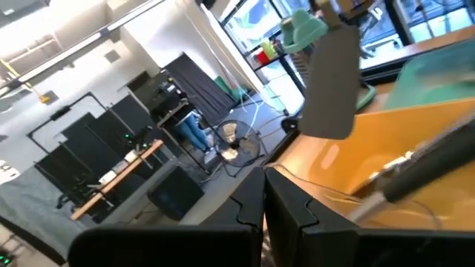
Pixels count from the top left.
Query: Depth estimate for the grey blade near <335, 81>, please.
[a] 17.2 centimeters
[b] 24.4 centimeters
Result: b
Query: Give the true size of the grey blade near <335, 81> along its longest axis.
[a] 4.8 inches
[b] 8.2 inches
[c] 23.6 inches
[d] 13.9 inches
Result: a
